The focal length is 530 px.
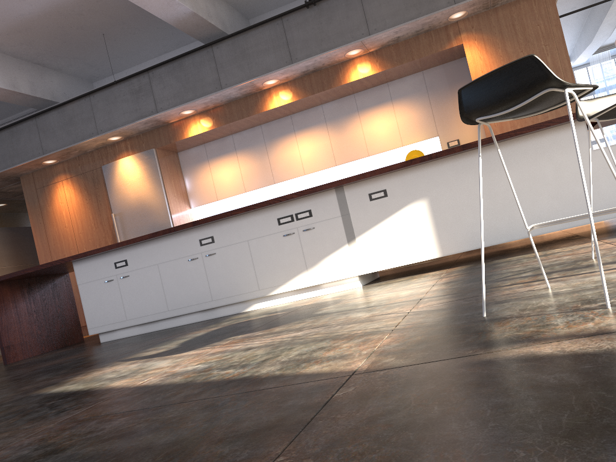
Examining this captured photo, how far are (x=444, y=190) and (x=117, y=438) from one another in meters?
3.54

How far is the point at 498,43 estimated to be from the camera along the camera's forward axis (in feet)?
20.5

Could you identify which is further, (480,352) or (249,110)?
(249,110)

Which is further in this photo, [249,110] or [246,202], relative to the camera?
[246,202]

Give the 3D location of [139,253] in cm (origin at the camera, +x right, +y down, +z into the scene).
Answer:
(-195, 11, 542)

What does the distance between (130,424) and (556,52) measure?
6138mm

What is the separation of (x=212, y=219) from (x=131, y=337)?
5.11ft

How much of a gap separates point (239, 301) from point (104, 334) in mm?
1691

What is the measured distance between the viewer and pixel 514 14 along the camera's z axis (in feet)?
20.3

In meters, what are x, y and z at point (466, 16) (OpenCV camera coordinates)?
(1.61, -2.68, 6.31)

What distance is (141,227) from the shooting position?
7.81 metres

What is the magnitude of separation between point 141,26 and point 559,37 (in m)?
5.36

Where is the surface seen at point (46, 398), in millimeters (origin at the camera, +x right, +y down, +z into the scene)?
(-1338, 735, 2511)

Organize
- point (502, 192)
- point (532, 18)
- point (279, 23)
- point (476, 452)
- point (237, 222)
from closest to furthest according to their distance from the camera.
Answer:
point (476, 452) < point (502, 192) < point (237, 222) < point (532, 18) < point (279, 23)

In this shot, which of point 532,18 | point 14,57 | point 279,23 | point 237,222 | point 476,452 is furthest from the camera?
point 14,57

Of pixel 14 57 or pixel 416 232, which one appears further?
pixel 14 57

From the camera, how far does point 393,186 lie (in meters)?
4.61

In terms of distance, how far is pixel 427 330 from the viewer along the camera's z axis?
1922mm

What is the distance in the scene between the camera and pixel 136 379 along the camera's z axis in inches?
96.1

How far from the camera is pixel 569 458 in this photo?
73 centimetres

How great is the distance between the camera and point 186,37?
7888 millimetres

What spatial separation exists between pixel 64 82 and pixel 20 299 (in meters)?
3.64

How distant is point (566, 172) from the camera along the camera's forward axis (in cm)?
419
